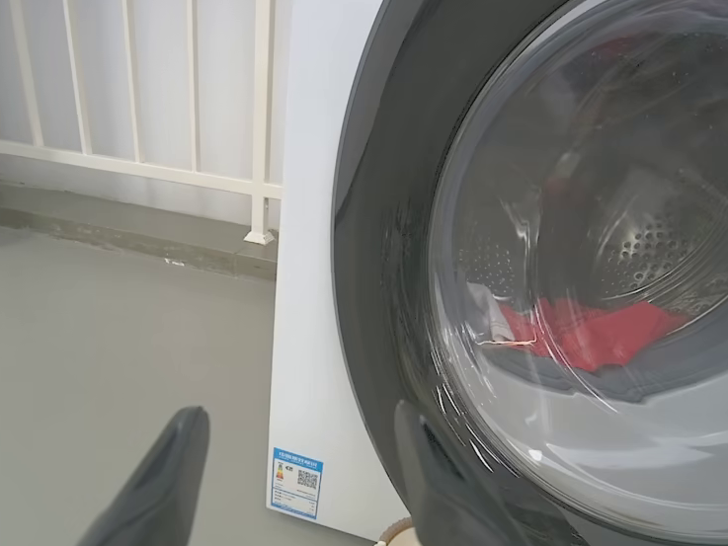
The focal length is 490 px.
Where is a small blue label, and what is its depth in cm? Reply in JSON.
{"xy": [297, 470], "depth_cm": 57.8}
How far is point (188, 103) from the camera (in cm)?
107.2
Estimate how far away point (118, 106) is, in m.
1.124
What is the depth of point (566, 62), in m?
0.330
